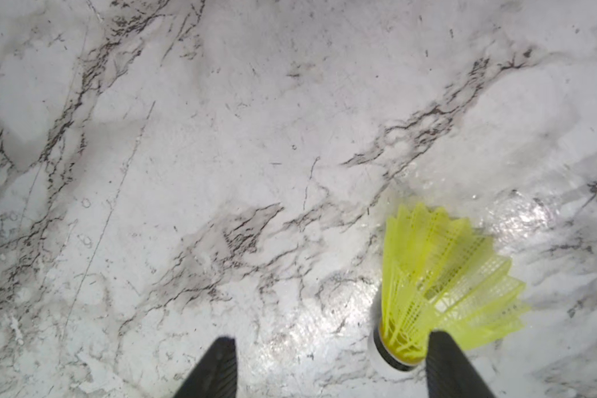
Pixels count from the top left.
<question>To get my fingers lined up with the shuttlecock near <447, 286>, which way and how far do I move sideways? Round it. Reply in plain English.</question>
<answer>Approximately 6 centimetres right.</answer>
<question>Measured only along the gripper's pointing direction, how far away from the fingertips is the shuttlecock near <447, 286>? Round it. Reply in plain English.</question>
<answer>I'd say 8 centimetres.</answer>
